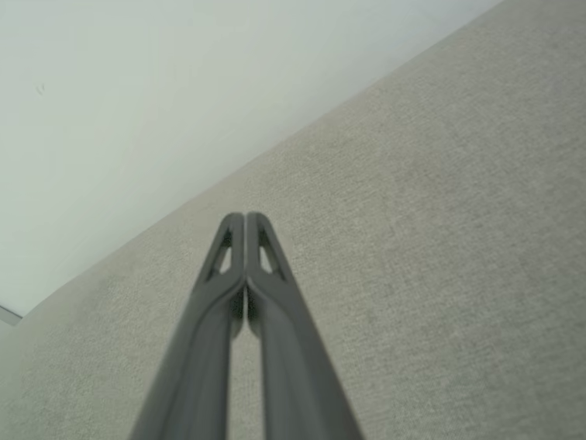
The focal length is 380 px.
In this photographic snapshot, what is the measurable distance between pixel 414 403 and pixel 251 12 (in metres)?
0.525

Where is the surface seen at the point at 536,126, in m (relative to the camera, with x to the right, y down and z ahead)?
(0.153, -0.059, 0.255)

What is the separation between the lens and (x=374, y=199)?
0.293 m

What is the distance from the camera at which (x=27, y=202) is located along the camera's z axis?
2.389 ft

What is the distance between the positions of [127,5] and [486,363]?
596 millimetres

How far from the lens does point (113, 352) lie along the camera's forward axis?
0.366 meters

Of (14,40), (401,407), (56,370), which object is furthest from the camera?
(14,40)

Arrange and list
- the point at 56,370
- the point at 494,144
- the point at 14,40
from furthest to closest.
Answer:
the point at 14,40 → the point at 56,370 → the point at 494,144

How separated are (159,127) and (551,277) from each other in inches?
23.39

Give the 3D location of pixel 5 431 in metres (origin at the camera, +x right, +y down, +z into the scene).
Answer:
(-0.332, 0.248, 0.399)

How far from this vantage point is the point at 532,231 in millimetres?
214

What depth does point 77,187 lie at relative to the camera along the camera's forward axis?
706mm

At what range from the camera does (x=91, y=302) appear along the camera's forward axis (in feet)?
1.607

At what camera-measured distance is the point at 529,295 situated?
0.646 ft

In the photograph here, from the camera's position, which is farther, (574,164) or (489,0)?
(489,0)

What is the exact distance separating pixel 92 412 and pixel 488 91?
1.402 ft

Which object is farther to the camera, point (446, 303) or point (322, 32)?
point (322, 32)

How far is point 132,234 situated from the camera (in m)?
0.793

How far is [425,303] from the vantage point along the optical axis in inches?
8.69

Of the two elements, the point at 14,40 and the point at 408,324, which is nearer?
the point at 408,324

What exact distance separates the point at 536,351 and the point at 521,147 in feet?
0.423

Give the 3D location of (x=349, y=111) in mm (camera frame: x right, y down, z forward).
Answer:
(61, -119, 421)

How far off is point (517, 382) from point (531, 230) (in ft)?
0.263
